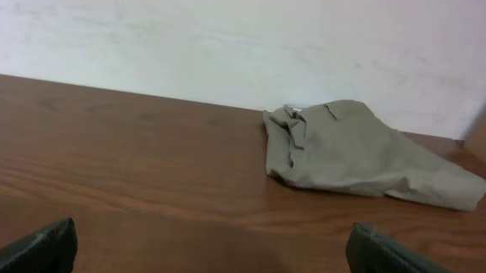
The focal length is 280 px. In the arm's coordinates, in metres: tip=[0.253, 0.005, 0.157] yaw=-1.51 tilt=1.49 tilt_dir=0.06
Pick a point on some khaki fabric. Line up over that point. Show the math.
Khaki fabric: pixel (337, 152)
Where the gripper would land: below the image
Gap right in the image ≈ 0.203 m
Gap up in the image ≈ 0.303 m
Image right, in the arm's axes = (cos(yaw), sin(yaw)) = (cos(-1.51), sin(-1.51)) = (0.061, -0.998)
Image up, in the arm's axes = (-sin(yaw), cos(yaw)) = (0.998, 0.061)
Move = gap right × image right + gap up × image up = 0.203 × (0.061, -0.998) + 0.303 × (0.998, 0.061) = (0.315, -0.184) m
New position = tip + move = (0.253, 0.005) + (0.315, -0.184) = (0.568, -0.179) m
Distance to move = √(0.315² + (-0.184)²) = 0.365 m
Lined up before moving (within 0.02 m)? 0.365 ≥ 0.02, so no
